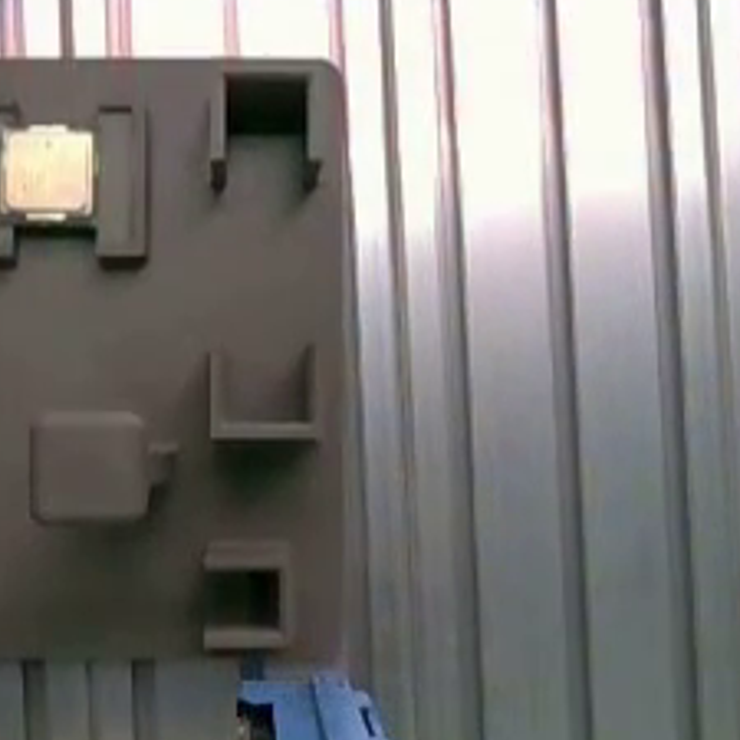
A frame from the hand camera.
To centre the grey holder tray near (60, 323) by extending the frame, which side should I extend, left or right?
left
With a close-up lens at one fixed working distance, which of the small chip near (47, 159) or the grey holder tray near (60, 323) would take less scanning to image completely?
the small chip
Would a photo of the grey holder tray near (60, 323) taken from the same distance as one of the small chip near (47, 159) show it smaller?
no
